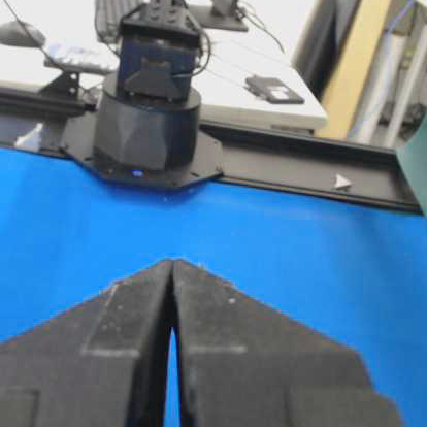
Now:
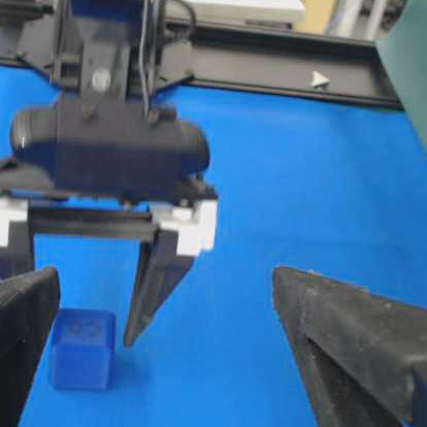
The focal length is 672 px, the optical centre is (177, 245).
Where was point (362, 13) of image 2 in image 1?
[381, 123]
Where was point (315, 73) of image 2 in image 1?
[338, 176]
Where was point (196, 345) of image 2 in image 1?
hidden
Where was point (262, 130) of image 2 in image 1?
[287, 226]
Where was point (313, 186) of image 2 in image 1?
[335, 280]
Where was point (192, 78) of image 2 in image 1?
[222, 176]
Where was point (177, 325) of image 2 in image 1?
hidden
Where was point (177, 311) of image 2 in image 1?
hidden
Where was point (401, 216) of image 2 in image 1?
[421, 313]
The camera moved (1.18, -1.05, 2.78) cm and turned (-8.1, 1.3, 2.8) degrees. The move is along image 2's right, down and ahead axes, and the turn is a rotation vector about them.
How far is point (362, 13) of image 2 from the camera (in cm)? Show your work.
Same point in image 1: (381, 123)
Lens distortion: small
Without the rotation = (381, 123) rotated by (8.1, -1.3, -2.8) degrees = (363, 13)
Parallax in x = 363 - 362 = 1 px, too small to triangulate
Depth by eye: about 240.2 cm
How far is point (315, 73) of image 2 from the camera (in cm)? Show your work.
Same point in image 1: (338, 176)
Lens distortion: small
Without the rotation = (338, 176) rotated by (8.1, -1.3, -2.8) degrees = (320, 71)
Parallax in x = 320 - 315 = 5 px, too small to triangulate
Depth by eye: about 82.2 cm
